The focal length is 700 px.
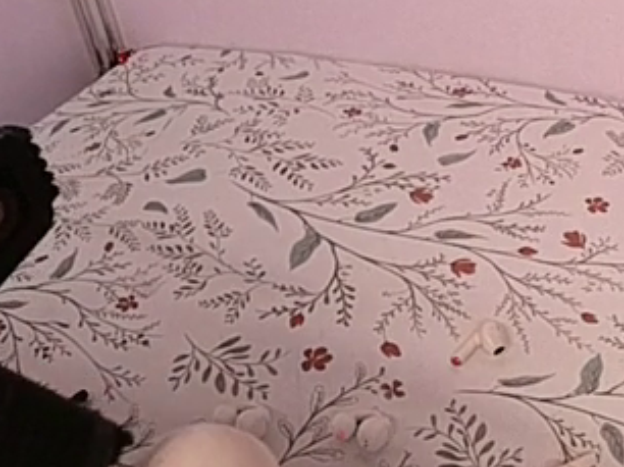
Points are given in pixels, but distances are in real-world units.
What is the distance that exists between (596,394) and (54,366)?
295 mm

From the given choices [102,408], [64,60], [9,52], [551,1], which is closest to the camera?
[102,408]

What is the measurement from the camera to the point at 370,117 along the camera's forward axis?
0.545m

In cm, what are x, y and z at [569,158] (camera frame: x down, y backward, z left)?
(-5.4, -47.1, -18.3)

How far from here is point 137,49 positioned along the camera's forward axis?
0.766 m

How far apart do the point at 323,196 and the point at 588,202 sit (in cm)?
17.8

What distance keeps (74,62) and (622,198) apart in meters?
0.597

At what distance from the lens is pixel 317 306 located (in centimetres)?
39.0

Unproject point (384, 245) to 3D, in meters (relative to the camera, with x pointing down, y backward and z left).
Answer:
(0.007, -0.424, -0.044)

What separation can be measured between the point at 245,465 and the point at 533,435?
0.260 metres

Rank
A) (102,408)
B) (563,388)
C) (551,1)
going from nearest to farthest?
1. (563,388)
2. (102,408)
3. (551,1)

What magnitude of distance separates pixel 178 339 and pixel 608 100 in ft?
1.267

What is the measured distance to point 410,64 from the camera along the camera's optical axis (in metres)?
0.609

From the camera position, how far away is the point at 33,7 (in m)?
0.680

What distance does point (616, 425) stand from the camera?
0.302 m

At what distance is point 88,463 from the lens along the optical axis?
0.229 feet

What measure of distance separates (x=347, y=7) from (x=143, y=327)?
35.7 centimetres

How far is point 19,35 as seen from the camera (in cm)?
67.4

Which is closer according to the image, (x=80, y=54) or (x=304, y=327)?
(x=304, y=327)

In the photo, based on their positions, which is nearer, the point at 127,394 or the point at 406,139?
the point at 127,394

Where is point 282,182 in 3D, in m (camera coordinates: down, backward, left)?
(-0.036, -0.493, 0.021)

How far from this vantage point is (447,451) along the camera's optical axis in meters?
0.306

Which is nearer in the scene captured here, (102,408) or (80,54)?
(102,408)
